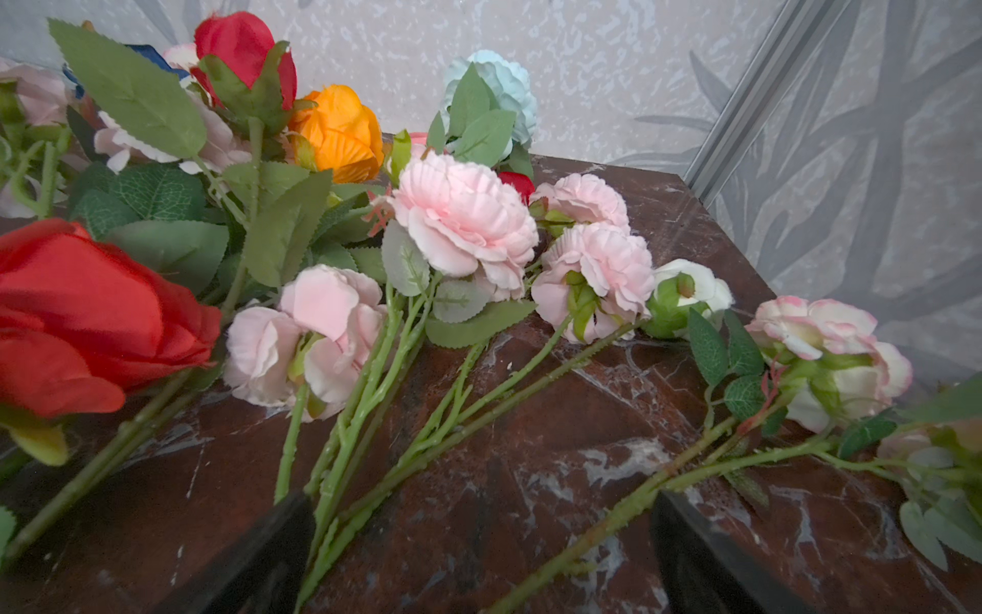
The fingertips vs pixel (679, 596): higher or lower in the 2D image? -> Higher
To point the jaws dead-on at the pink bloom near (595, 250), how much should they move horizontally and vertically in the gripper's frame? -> 0.072 metres to the right / 0.024 metres up
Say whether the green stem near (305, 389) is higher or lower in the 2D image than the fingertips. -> Higher
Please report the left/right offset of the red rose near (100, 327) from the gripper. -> 0.118 metres to the left
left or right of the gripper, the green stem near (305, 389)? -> Left
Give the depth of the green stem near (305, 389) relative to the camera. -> 0.151 metres
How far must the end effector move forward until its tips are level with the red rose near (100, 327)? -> 0.035 metres
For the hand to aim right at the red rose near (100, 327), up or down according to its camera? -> Up
